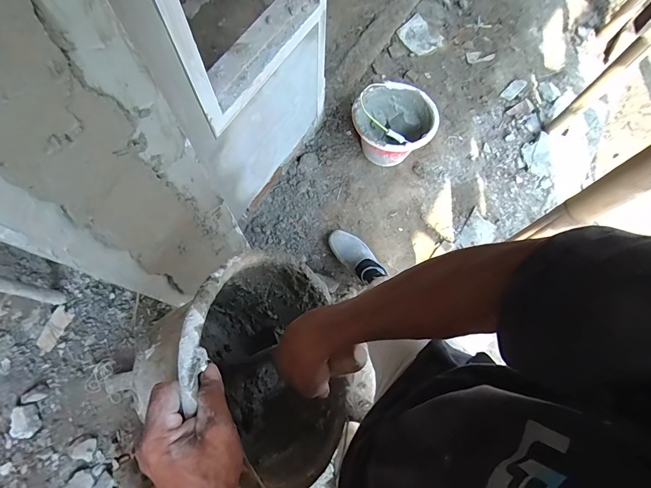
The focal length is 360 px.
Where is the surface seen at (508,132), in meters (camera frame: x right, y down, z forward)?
(0.739, -0.452, 1.443)

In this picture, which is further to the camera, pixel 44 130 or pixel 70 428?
pixel 70 428

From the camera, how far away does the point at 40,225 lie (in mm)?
402

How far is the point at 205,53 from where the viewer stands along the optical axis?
1.50m

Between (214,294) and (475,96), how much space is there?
151.8 cm

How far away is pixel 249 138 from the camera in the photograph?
3.125 feet

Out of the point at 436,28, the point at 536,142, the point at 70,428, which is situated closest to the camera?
the point at 70,428

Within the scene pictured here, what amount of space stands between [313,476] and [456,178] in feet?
3.98

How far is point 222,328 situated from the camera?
599mm

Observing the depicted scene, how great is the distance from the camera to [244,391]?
53.7cm

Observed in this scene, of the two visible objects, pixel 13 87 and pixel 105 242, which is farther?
pixel 105 242

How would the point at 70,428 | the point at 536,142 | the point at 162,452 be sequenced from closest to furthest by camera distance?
the point at 162,452 < the point at 70,428 < the point at 536,142

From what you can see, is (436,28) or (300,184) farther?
(436,28)

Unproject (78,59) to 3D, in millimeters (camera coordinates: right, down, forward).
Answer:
(-241, -180, 348)

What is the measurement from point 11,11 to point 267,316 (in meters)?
0.46

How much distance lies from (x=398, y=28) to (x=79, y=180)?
1590 millimetres

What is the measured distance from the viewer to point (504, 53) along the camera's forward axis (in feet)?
5.05

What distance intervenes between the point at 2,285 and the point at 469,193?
152.6 cm

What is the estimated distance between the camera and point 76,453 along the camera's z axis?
1137 millimetres

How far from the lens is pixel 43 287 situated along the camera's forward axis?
1209 millimetres

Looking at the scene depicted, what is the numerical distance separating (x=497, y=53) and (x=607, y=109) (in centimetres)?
52.1

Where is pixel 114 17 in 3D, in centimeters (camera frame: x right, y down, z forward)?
(-20.5, -22.0, 34.7)

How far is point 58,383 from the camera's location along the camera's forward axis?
118.4cm
